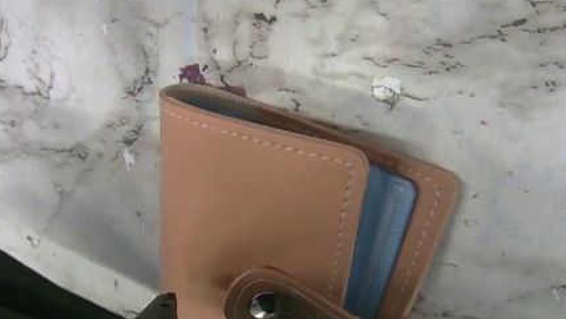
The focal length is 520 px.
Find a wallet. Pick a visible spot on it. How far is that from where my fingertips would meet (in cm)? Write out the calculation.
Where the fingertips would meet: pixel (225, 307), depth ≈ 14.9 cm
Wallet: pixel (284, 205), depth ≈ 13.3 cm
Forward = object depth - fingertip depth = 13.3 - 14.9 = -1.6 cm
Right of the fingertips ≈ 1.6 cm
Down from the fingertips ≈ -2.8 cm
Distance = sqrt(forward^2 + right^2 + down^2) = sqrt((-1.6)^2 + 1.6^2 + (-2.8)^2) = 3.6 cm
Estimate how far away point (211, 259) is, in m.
0.15
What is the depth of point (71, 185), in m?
0.22
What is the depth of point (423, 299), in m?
0.14
